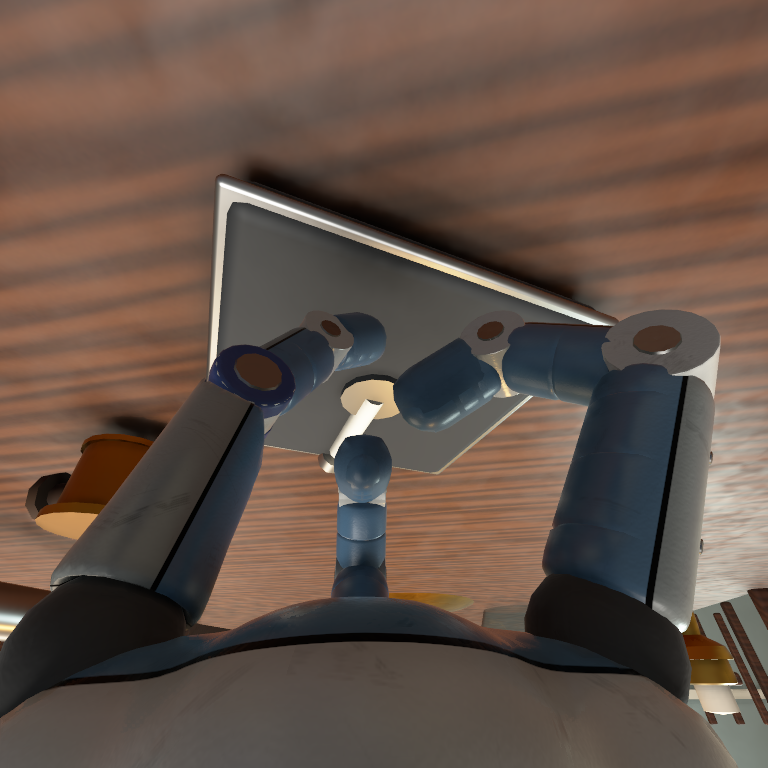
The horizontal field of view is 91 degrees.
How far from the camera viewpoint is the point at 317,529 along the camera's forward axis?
0.499 metres

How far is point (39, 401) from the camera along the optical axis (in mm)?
262

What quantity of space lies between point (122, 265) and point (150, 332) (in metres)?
0.044

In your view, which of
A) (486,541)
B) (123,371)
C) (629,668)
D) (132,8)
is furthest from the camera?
(486,541)

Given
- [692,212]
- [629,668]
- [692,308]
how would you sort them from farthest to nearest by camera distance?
[692,308]
[692,212]
[629,668]

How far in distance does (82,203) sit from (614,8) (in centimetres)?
19.9

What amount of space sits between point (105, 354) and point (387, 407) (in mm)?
172

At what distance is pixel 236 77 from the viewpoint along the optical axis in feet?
0.398

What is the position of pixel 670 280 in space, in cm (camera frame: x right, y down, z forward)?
(14.2, -5.1, 18.7)

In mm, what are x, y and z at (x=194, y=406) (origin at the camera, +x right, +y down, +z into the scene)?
(-35, 4, 70)

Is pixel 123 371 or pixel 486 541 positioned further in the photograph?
pixel 486 541

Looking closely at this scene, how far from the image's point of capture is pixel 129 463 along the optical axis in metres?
0.258

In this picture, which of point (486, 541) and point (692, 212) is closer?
point (692, 212)

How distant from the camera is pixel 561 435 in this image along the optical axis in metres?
0.308

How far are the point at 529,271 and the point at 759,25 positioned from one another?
0.097 metres

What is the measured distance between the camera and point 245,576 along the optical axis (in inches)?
28.68

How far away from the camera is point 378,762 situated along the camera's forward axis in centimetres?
2.2

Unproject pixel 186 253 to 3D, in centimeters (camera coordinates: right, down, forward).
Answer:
(-9.0, -6.0, 17.2)

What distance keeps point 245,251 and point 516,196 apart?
0.363ft

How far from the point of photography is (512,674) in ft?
0.100

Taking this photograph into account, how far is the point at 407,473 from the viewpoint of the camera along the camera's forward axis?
363 mm

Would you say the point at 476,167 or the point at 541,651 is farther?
the point at 476,167

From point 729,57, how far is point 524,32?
0.067m
